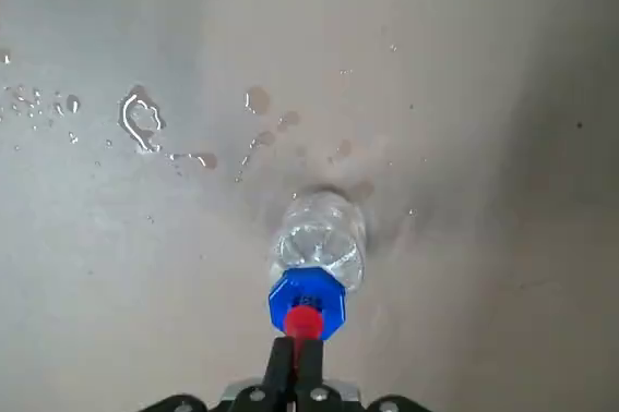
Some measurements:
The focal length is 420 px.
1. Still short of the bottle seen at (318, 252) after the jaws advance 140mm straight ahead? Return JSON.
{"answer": false}
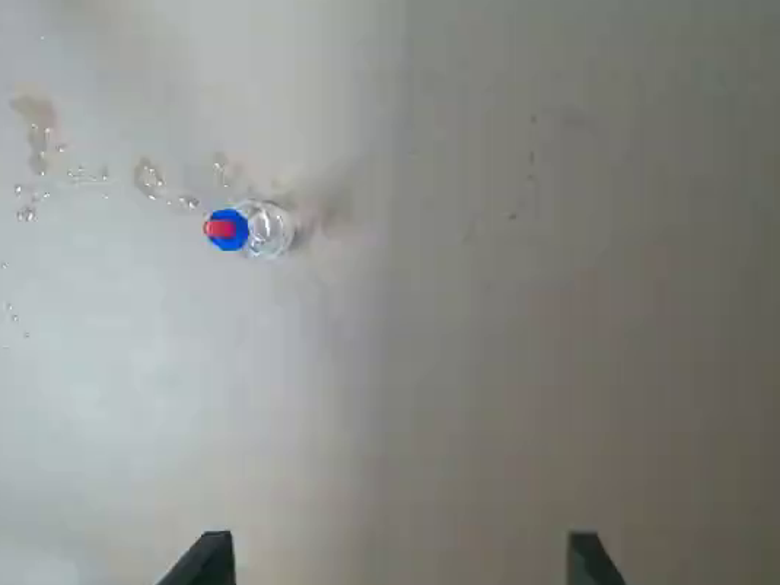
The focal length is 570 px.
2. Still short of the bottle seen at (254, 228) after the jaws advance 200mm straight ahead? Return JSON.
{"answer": true}
